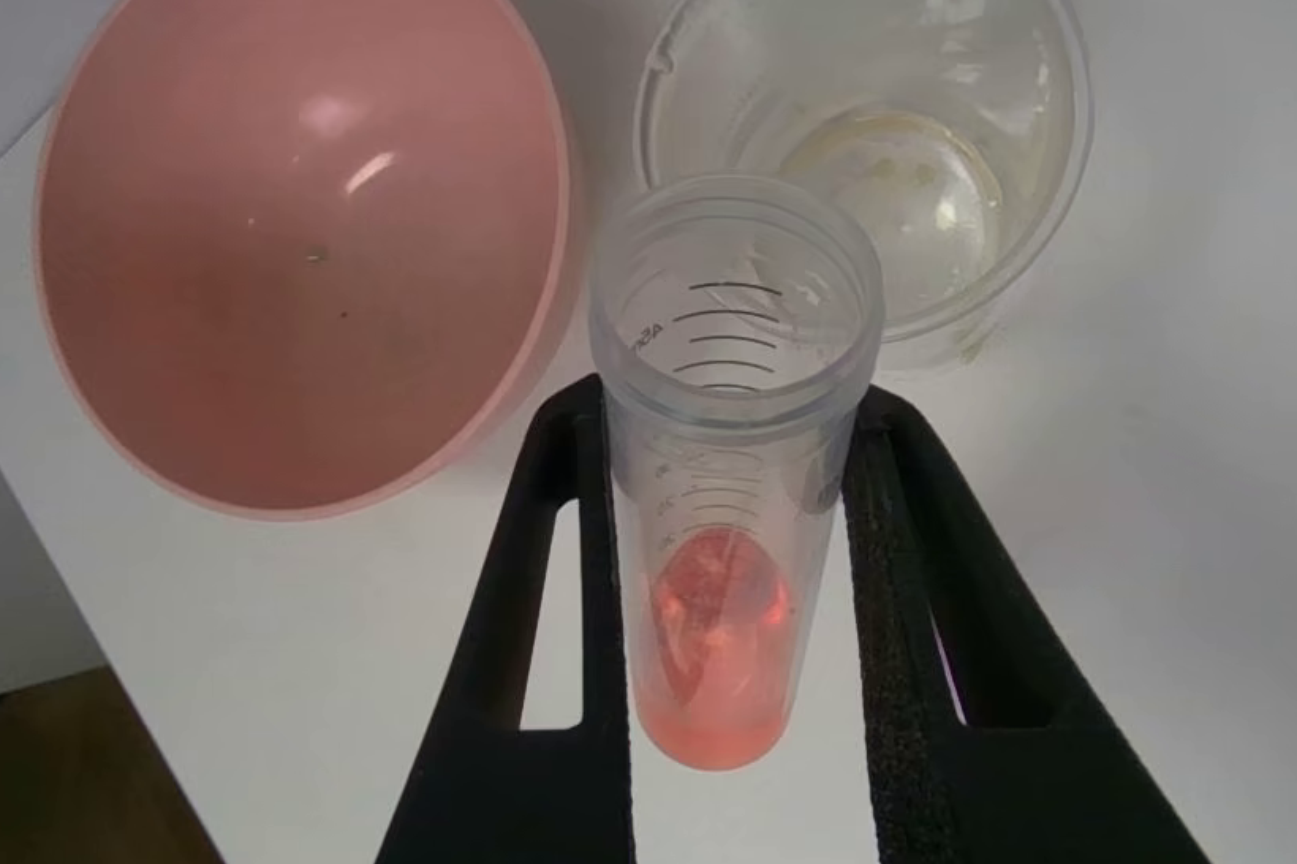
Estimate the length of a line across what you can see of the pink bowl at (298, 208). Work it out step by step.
Actual size ≈ 14.2 cm
Edge pixels: (35, 212), (570, 212)
Size in pixels = 570 - 35 = 535 px
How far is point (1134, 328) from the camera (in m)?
0.268
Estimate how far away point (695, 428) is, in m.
0.108
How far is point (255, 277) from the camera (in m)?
0.313
